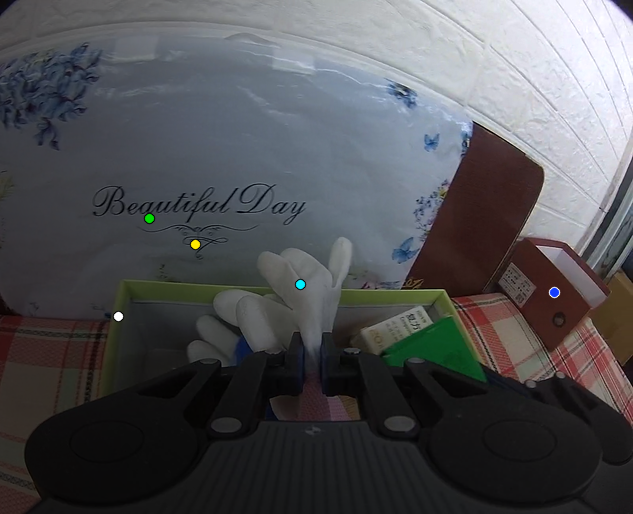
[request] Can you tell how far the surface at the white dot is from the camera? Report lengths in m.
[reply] 0.158 metres
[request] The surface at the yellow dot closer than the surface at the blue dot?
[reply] Yes
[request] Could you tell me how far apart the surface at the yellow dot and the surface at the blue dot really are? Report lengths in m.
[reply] 0.507 metres
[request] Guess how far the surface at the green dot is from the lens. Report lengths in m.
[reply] 0.198 metres
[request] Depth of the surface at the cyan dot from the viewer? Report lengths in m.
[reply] 0.168 metres
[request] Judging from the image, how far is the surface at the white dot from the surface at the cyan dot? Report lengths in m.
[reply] 0.120 metres
